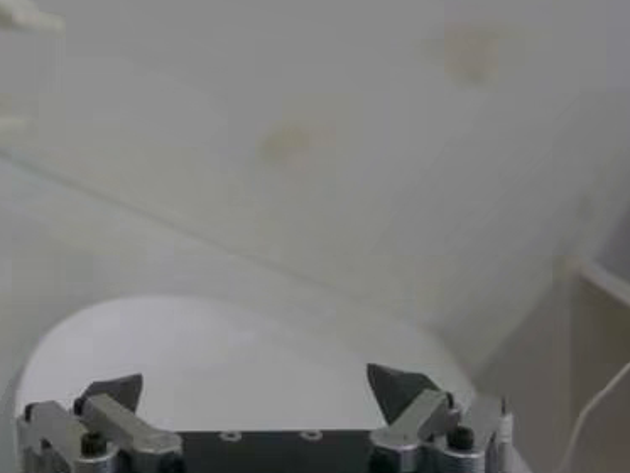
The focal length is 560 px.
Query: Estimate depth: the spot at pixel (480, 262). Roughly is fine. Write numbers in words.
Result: Seventy-three centimetres
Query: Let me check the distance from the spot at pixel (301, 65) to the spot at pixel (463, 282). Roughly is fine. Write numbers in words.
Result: Thirty-four centimetres
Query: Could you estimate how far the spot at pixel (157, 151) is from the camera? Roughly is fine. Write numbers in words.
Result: Sixty-five centimetres
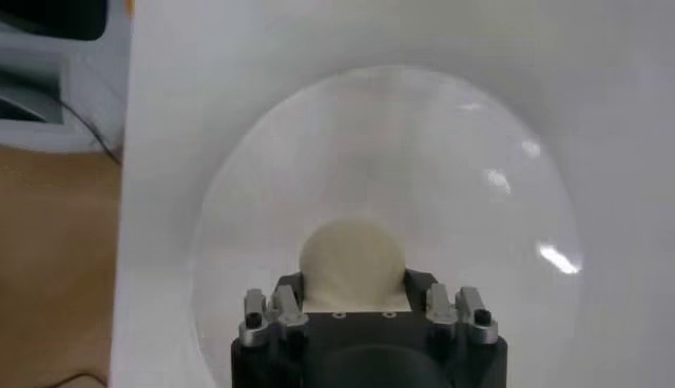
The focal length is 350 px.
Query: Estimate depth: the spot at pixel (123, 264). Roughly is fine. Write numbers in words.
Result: Twenty-five centimetres
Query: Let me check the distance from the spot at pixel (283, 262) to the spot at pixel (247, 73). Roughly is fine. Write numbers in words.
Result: Fourteen centimetres
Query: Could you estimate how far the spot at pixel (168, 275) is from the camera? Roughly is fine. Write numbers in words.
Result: Twenty-five centimetres
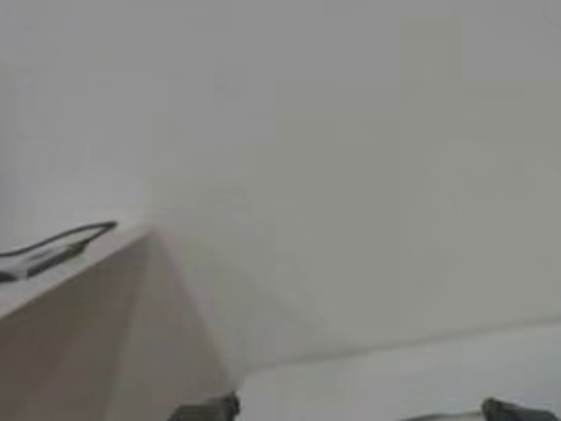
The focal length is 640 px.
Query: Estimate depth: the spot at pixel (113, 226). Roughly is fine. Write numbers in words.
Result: Seventy-seven centimetres
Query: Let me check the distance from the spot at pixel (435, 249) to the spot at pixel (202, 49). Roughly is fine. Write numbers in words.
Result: Thirty-four centimetres
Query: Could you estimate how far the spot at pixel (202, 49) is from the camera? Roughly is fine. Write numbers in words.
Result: Seventy-two centimetres
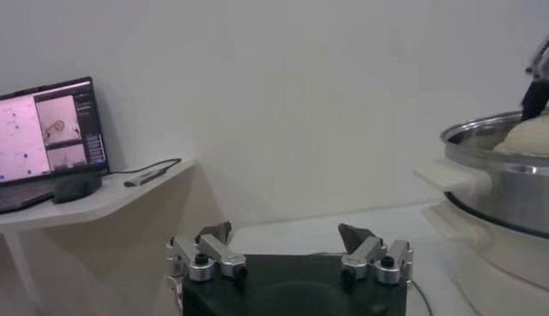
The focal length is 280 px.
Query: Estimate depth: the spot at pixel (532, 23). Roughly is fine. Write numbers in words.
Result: Fifty-seven centimetres
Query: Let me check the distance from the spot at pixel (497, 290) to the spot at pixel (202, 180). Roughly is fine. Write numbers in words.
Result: Sixty-three centimetres
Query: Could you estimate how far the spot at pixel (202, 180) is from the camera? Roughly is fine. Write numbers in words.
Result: Seventy-five centimetres
